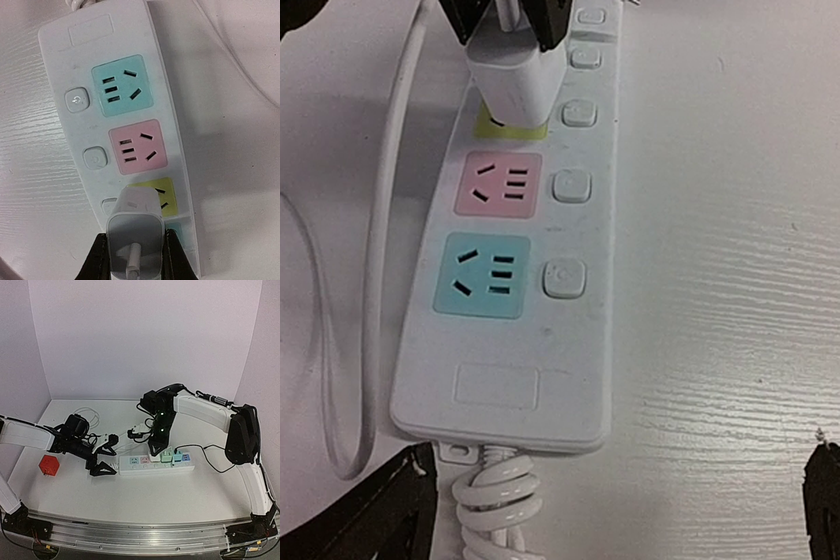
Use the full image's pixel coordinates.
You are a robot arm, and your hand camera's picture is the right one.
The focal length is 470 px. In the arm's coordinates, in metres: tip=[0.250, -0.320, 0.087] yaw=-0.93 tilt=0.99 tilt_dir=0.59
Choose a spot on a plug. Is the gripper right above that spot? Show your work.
Plug: at (515, 82)
Spot straight below the gripper: (607, 486)
Error right in the picture ≈ -0.038 m
Error up in the picture ≈ 0.127 m
Picture right, in the arm's axes = (cos(yaw), sin(yaw)) = (cos(-0.93), sin(-0.93)) = (0.598, -0.802)
Picture up, in the arm's axes = (-sin(yaw), cos(yaw)) = (0.802, 0.598)
Move = error right × picture right + error up × picture up = -0.038 × (0.598, -0.802) + 0.127 × (0.802, 0.598) = (0.079, 0.106) m
New position = tip + move = (0.250, -0.320) + (0.079, 0.106) = (0.329, -0.214) m
Distance to move = √(0.079² + 0.106²) = 0.132 m
Lined up (within 0.02 m)? 0.132 ≥ 0.02, so no
